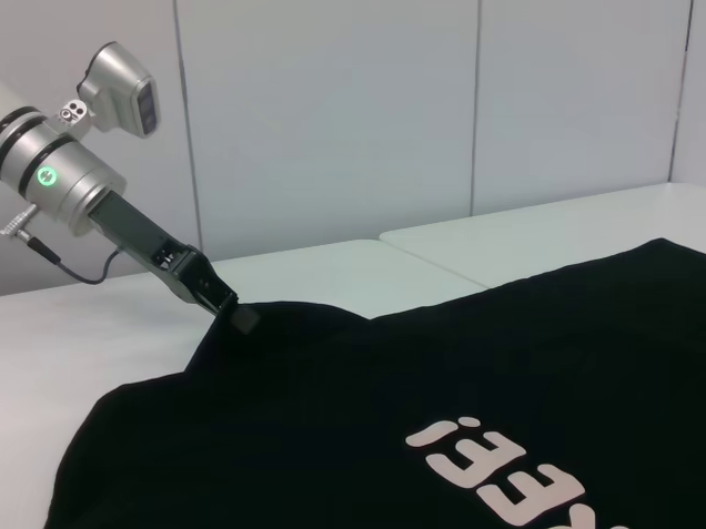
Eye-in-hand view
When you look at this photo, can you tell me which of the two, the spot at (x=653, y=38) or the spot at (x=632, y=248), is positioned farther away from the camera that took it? The spot at (x=653, y=38) is farther.
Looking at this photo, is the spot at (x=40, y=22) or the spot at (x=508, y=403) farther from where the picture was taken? The more distant is the spot at (x=40, y=22).
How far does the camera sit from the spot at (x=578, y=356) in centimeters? Depth: 52.0 centimetres.
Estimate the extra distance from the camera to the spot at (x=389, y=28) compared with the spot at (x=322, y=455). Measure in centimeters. I'd say 45.8 centimetres.
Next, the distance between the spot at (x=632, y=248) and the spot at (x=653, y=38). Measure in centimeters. approx 42.0 centimetres
